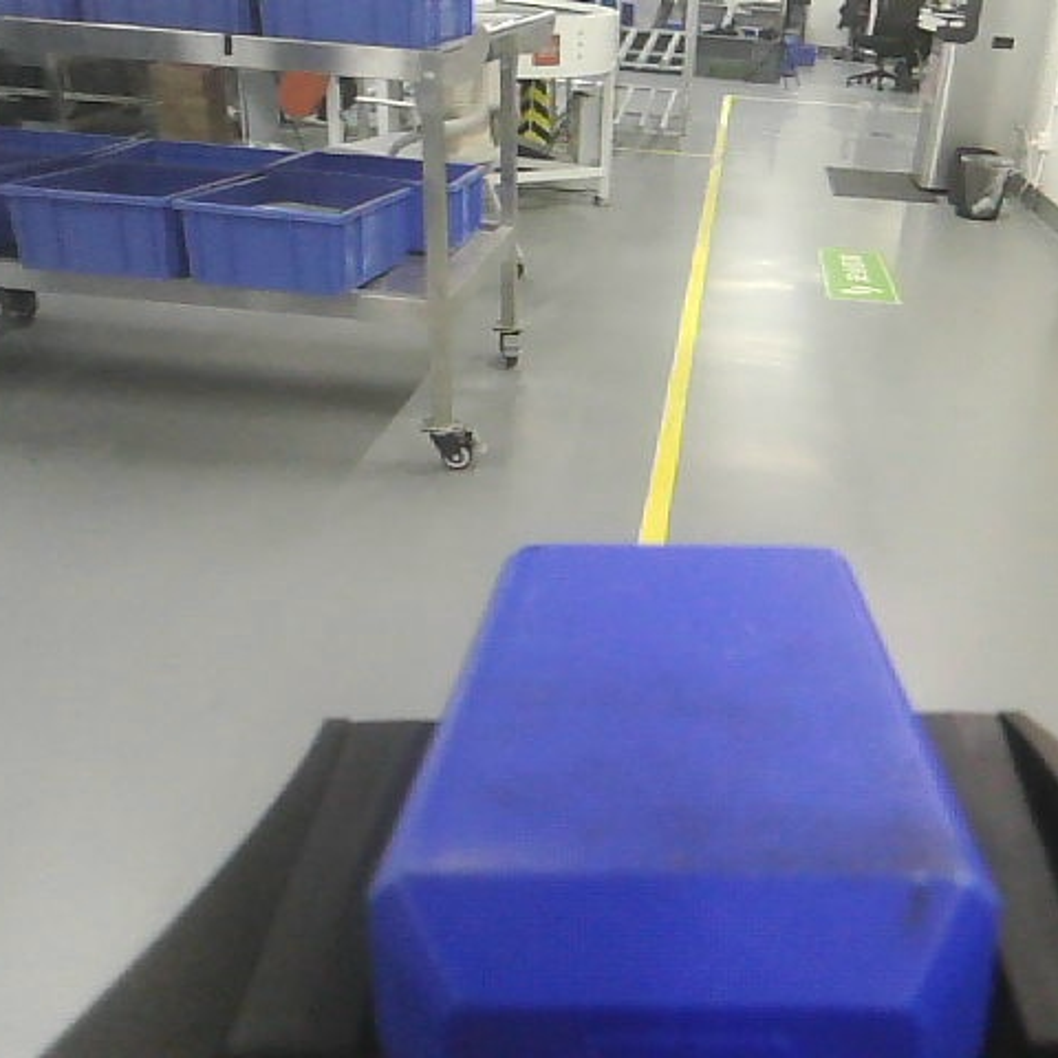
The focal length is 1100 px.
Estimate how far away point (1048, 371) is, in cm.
345.1
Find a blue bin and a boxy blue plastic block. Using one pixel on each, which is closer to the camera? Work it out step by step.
Blue bin: at (285, 230), depth ~ 213.2 cm
Boxy blue plastic block: at (682, 838), depth ~ 7.6 cm
Comparison: 7.6 < 213.2
Closer to the camera: boxy blue plastic block
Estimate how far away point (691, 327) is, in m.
3.57
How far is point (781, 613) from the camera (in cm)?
10.5
